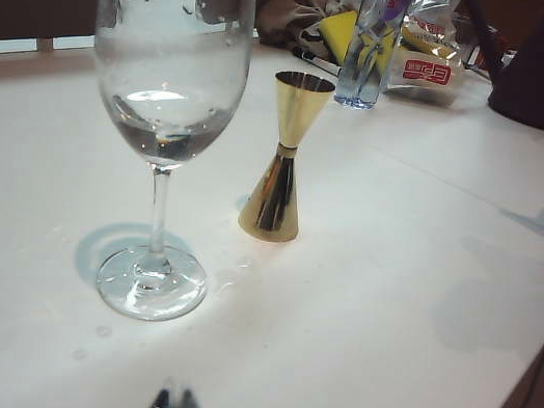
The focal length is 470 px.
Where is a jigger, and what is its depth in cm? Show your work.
Position in the image: (268, 217)
Edge pixels: (264, 240), (306, 74)
Size in pixels = sqrt((306 - 264)^2 + (240 - 74)^2) = 171 px
True size ≈ 13.2 cm
Depth = focal length * true size / size in pixels = 470 * 13.2 / 171 = 36.3 cm
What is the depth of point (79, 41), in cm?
74.0
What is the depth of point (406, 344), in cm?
30.7
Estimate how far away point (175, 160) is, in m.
0.246
